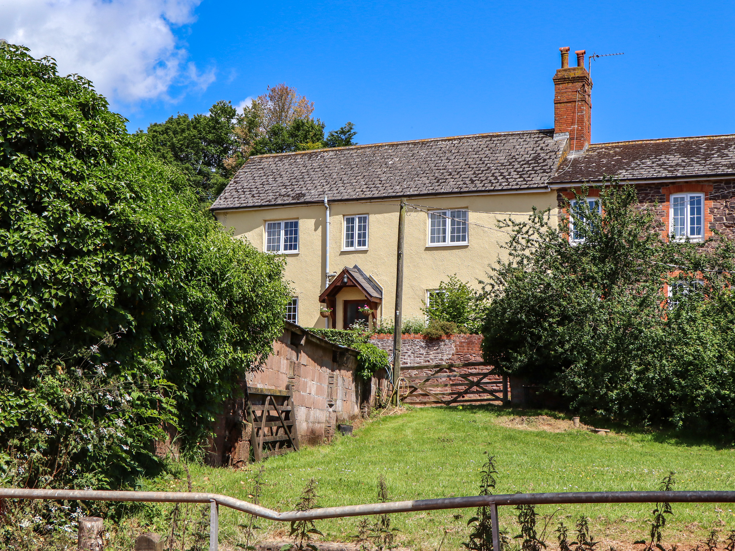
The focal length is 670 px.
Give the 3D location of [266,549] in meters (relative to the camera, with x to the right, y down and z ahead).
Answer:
(-0.93, 2.53, 6.19)

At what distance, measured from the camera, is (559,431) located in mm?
15445

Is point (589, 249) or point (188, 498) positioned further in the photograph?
point (589, 249)

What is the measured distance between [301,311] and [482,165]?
9.14 m

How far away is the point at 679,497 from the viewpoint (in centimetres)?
342

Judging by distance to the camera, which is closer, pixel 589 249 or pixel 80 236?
pixel 80 236

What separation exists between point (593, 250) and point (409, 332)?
8.51 metres

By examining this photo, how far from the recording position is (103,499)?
4113mm

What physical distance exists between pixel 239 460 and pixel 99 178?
5873 mm

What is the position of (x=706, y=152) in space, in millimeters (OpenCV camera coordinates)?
(11897, -4305, 23500)

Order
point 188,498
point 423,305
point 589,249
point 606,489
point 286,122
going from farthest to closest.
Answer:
point 286,122, point 423,305, point 589,249, point 606,489, point 188,498

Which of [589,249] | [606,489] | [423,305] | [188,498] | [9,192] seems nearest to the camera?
[188,498]

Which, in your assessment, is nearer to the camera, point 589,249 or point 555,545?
point 555,545

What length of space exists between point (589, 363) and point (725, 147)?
12.2 meters

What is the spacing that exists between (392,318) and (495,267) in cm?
429

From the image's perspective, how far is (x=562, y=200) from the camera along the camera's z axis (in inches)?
924

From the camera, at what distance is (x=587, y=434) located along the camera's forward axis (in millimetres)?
15117

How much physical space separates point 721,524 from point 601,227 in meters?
10.9

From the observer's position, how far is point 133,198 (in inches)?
283

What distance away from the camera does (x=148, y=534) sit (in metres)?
4.71

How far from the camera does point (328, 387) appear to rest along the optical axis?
610 inches

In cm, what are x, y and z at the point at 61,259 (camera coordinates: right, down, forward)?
(-299, -16, 653)

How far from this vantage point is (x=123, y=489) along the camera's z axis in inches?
281
